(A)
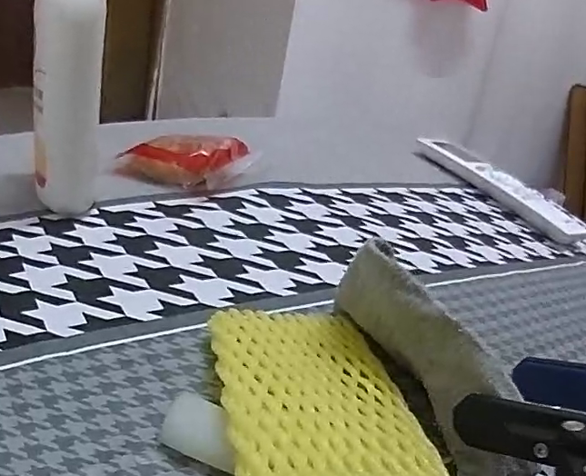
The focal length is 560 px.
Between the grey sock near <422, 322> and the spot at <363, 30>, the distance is 139.5 cm.
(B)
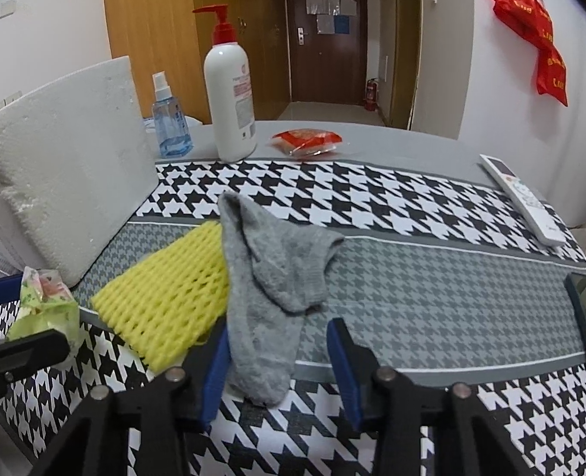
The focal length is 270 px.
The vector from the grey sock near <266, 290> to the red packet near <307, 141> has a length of 21.4 cm.
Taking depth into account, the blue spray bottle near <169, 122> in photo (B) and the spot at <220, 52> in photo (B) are 13.1 cm apart.
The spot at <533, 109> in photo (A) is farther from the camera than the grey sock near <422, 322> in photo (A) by 178.8 cm.
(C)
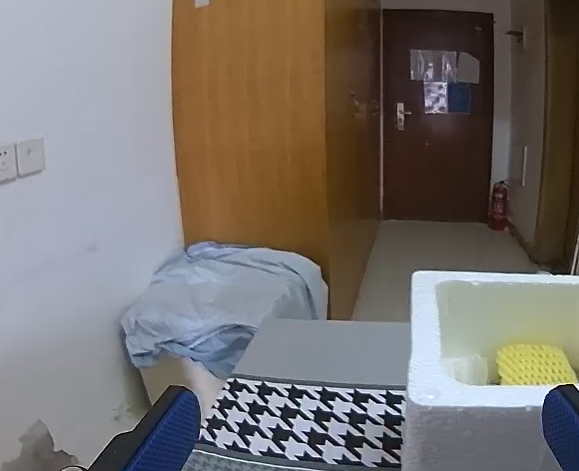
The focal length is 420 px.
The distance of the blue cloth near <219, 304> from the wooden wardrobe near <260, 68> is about 79.7 cm.
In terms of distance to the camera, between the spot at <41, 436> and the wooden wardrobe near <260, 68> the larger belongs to the wooden wardrobe near <260, 68>.
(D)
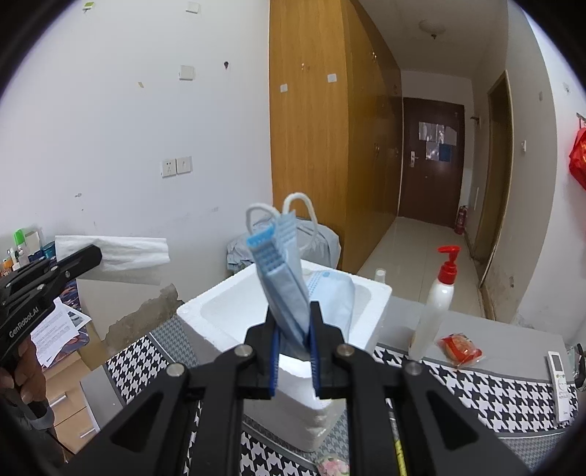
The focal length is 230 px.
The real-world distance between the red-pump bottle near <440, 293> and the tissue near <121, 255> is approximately 37.9 cm.
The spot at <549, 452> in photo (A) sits 14.8 cm from the camera.
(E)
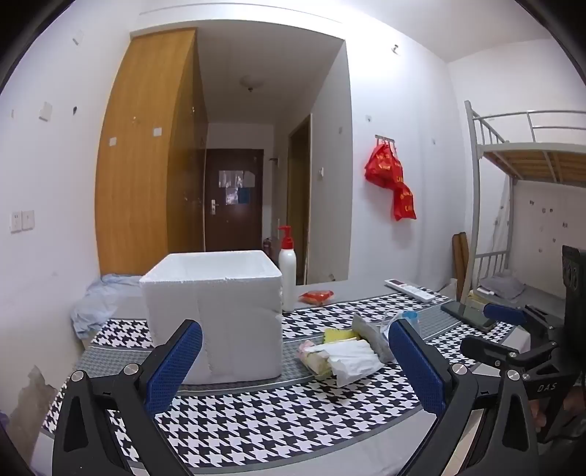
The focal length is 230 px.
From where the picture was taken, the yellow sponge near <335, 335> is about 38.9 cm away.
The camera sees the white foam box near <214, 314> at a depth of 24.9 cm.
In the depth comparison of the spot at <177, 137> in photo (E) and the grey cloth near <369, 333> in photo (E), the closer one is the grey cloth near <369, 333> in photo (E).
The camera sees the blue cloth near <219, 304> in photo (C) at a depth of 121.3 cm.
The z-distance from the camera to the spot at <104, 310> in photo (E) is 83.5 cm.
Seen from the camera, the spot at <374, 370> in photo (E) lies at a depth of 28.7 cm.
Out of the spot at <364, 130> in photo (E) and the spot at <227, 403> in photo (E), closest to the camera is the spot at <227, 403> in photo (E).
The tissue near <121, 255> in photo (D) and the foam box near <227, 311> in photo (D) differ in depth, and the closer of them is the tissue.
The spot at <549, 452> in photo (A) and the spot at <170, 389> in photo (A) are 13.7 cm apart.
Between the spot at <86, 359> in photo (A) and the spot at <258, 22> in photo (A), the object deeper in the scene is the spot at <258, 22> in photo (A).
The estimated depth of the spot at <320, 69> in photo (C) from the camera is 131.1 cm.
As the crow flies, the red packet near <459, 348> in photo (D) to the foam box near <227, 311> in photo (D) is 38.2 cm.
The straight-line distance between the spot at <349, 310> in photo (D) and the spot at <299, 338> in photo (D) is 7.1 cm.
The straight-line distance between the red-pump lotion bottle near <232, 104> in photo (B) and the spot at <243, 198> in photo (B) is 18.0 cm.
